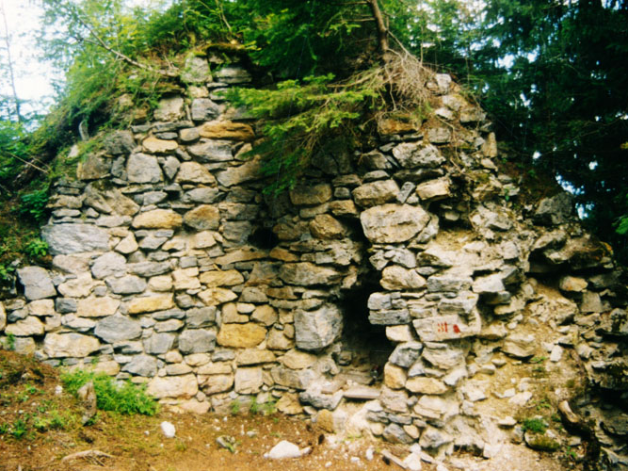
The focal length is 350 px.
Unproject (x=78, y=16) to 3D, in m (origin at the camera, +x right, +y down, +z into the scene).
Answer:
(-2.89, -2.68, 4.26)

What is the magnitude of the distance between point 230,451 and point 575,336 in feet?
14.1

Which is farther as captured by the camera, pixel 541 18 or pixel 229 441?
pixel 541 18

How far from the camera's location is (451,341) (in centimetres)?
387

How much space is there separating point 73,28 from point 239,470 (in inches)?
216

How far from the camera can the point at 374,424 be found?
4039 mm

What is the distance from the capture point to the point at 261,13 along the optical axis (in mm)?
3790

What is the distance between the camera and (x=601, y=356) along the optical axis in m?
4.31

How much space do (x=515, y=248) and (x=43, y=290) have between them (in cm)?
557

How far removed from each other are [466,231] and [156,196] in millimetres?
3822

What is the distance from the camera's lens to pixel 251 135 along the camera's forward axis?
464cm

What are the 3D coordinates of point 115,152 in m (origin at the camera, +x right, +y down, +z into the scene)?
(-2.50, -1.05, 4.38)

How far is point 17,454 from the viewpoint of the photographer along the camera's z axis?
2806 mm

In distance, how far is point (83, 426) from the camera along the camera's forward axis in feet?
11.0

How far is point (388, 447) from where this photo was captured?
12.7 ft

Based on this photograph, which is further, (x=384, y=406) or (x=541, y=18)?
(x=541, y=18)

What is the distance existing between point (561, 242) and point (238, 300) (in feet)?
13.7

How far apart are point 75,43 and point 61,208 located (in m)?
2.11

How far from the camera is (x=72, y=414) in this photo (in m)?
3.39

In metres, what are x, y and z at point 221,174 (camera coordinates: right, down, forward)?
(-1.21, -0.80, 4.58)
